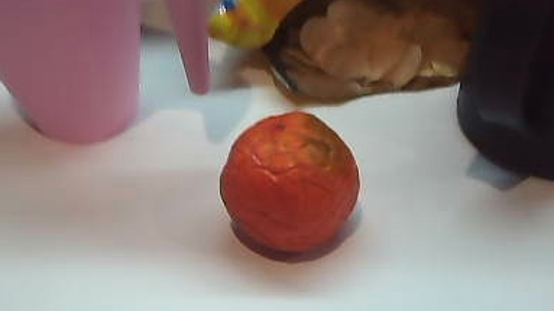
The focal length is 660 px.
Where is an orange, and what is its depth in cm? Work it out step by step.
Position in the image: (290, 177)
Edges: (234, 143), (343, 221)
Span in pixels = √((343 − 234)² + (221 − 143)²) = 134 px
True span ≈ 7.1 cm
Depth = focal length × true span / span in pixels = 660 × 7.1 / 134 = 35.0 cm
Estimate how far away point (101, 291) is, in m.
0.38
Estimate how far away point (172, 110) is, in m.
0.48
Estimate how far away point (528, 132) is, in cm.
34.1
